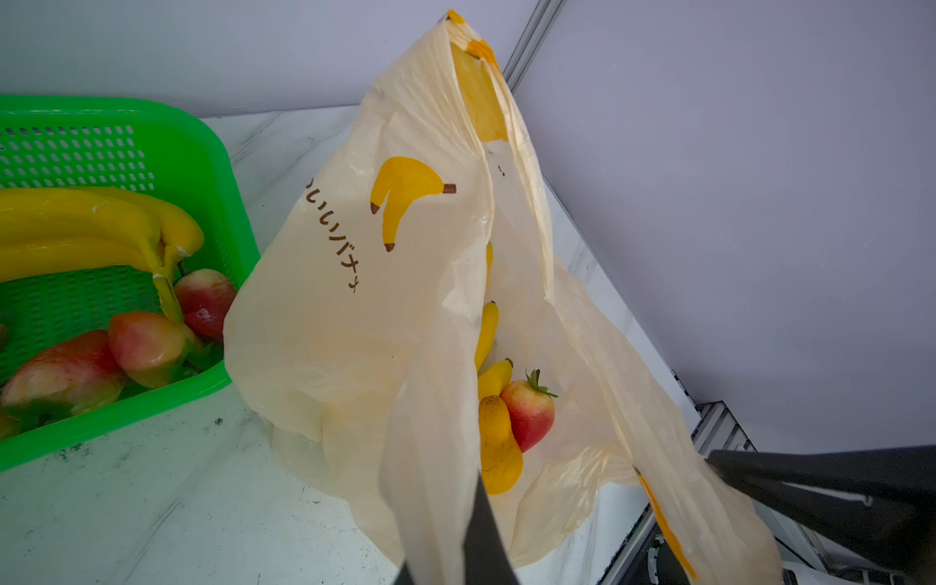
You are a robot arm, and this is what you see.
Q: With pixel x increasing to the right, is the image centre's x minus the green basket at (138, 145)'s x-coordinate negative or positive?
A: positive
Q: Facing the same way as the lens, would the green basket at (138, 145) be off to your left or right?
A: left
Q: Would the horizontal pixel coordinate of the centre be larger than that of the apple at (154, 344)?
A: yes
